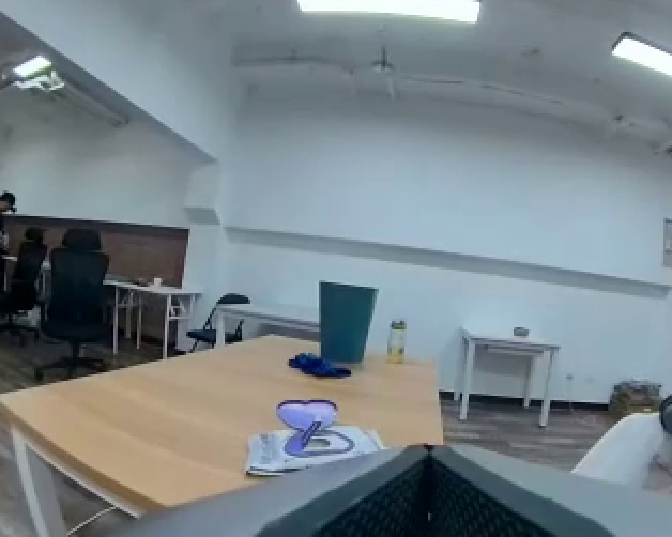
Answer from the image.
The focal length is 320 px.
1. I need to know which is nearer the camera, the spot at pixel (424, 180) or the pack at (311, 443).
the pack at (311, 443)
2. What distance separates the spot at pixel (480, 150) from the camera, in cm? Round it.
292 centimeters
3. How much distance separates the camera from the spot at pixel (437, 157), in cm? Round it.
303 centimeters
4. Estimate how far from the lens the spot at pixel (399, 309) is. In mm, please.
3066 millimeters
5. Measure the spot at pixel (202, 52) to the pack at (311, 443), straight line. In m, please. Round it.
3.46 meters
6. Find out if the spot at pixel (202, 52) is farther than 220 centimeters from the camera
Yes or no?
yes
